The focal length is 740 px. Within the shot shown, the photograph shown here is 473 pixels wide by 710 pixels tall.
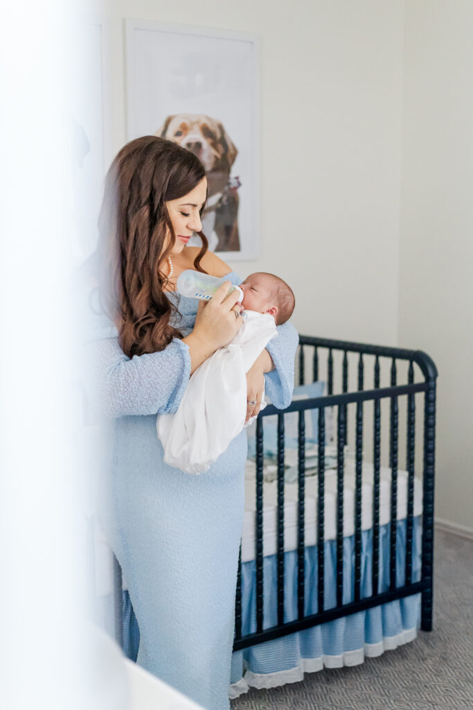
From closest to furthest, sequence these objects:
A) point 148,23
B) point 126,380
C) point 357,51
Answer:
point 126,380
point 148,23
point 357,51

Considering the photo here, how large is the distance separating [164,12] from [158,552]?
2.04 meters

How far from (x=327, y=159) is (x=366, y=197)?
0.26 meters

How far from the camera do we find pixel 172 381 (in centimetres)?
105

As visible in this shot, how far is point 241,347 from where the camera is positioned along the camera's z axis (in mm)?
1114

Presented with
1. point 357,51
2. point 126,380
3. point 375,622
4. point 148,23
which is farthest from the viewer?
point 357,51

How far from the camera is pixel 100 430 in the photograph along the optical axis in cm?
38

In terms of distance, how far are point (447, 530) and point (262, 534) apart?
4.85 feet

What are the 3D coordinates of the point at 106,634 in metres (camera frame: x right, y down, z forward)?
(-0.05, 0.11, 0.29)

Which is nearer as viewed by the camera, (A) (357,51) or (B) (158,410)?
(B) (158,410)

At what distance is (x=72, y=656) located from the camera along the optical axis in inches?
10.4

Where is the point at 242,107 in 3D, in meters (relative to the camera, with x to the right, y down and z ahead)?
(0.02, -0.92, 2.75)

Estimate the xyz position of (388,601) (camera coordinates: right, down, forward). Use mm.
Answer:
(420, 682, 2039)

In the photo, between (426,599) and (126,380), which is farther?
(426,599)

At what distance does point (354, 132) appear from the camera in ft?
9.98

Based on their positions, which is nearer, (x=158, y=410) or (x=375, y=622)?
(x=158, y=410)

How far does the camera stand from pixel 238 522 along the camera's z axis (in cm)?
128

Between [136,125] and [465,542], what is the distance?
201cm

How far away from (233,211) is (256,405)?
68.4 inches

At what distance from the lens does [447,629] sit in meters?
2.20

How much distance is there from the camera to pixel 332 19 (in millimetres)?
2904

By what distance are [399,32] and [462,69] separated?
0.42 metres

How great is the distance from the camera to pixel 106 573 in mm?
1639
